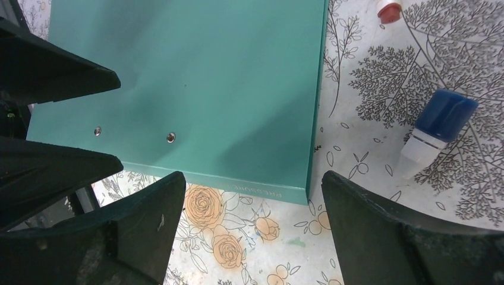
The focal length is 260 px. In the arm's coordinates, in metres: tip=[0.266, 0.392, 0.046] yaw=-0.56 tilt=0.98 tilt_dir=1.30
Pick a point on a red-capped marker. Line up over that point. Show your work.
Red-capped marker: pixel (389, 18)
Where the gripper would land: (266, 174)
Gap right in the image ~ 0.077 m
Gap up in the image ~ 0.094 m
Image right, in the arm's axes = (cos(yaw), sin(yaw)) = (cos(-0.56), sin(-0.56)) = (0.847, -0.531)
Image up, in the arm's axes = (-sin(yaw), cos(yaw)) = (0.531, 0.847)
Move = gap right * image right + gap up * image up = 0.077 * (0.847, -0.531) + 0.094 * (0.531, 0.847) = (0.115, 0.039) m
Goal = tip + move = (0.266, 0.392) + (0.115, 0.039) = (0.381, 0.431) m
Distance to move = sqrt(0.115**2 + 0.039**2) = 0.121 m
Lined up before the move (within 0.02 m)? 0.121 >= 0.02, so no
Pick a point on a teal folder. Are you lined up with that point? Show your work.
Teal folder: pixel (214, 60)
Where the gripper would land: (266, 174)
Gap right in the image ~ -0.044 m
Gap up in the image ~ 0.086 m
Image right, in the arm's axes = (cos(yaw), sin(yaw)) = (cos(-0.56), sin(-0.56)) = (0.847, -0.531)
Image up, in the arm's axes = (-sin(yaw), cos(yaw)) = (0.531, 0.847)
Move = gap right * image right + gap up * image up = -0.044 * (0.847, -0.531) + 0.086 * (0.531, 0.847) = (0.008, 0.096) m
Goal = tip + move = (0.266, 0.392) + (0.008, 0.096) = (0.274, 0.488) m
Distance to move = sqrt(0.008**2 + 0.096**2) = 0.096 m
Lined up (within 0.02 m)? 0.096 >= 0.02, so no
